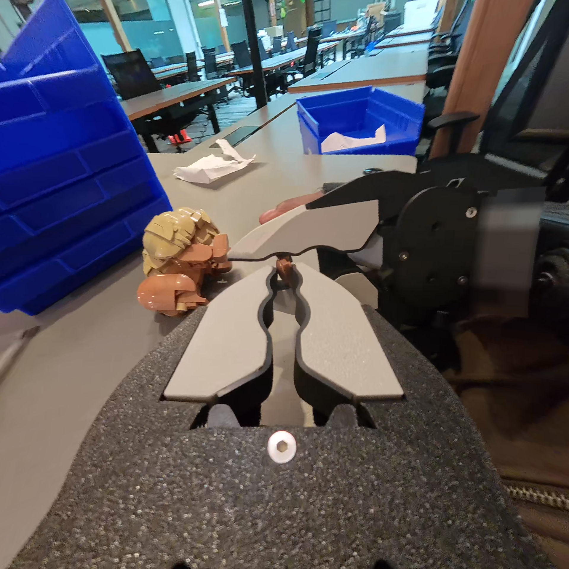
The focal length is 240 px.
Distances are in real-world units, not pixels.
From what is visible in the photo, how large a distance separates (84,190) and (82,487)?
290 mm

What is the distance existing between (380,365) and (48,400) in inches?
10.17

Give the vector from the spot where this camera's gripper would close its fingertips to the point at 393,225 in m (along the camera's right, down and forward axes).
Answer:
(0.065, -0.025, -0.003)

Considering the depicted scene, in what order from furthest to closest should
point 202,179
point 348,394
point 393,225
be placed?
point 202,179 → point 393,225 → point 348,394

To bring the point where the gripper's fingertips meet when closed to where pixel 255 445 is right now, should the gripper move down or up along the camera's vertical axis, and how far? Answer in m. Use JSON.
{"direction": "down", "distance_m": 0.043}

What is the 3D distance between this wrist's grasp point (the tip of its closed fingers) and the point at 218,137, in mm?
1034

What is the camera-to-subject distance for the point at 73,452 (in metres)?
0.16

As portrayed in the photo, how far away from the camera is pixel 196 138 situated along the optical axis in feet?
10.28

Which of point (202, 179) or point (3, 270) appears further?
point (202, 179)

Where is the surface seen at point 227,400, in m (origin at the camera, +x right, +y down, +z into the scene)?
(-0.016, 0.032, 0.065)

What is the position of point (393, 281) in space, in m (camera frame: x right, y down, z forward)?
(0.067, -0.002, 0.147)

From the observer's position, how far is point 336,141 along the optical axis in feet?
2.03

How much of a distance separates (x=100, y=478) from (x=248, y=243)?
11.5cm

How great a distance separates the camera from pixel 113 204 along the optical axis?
0.27 meters

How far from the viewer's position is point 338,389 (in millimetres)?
65

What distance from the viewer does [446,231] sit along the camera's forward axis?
0.14 metres

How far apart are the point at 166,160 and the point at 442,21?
5.91m

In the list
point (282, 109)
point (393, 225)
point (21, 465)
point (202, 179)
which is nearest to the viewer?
point (393, 225)

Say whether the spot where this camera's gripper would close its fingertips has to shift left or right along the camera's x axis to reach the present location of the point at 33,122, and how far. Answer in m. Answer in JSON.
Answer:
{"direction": "left", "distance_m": 0.211}

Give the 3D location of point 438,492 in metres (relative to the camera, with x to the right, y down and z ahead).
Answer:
(0.028, 0.038, 0.043)

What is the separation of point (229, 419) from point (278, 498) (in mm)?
20

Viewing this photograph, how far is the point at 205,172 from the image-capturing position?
419mm

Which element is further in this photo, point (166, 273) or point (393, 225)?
point (166, 273)

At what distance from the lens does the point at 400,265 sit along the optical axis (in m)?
0.14

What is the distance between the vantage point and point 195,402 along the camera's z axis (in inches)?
2.47

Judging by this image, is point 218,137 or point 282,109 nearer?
point 218,137

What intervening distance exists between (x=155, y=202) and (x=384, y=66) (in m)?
2.00
